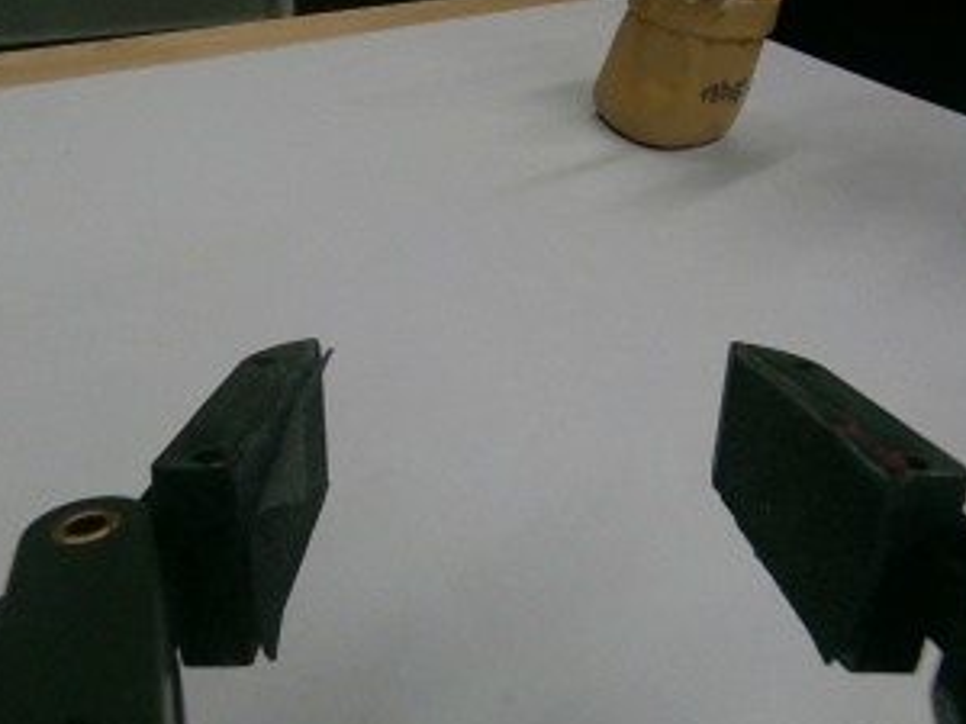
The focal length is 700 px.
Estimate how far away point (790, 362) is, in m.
0.094
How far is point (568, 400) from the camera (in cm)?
23.4
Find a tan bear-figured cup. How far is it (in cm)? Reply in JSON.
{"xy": [674, 78], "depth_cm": 35.8}
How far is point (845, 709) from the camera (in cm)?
16.8
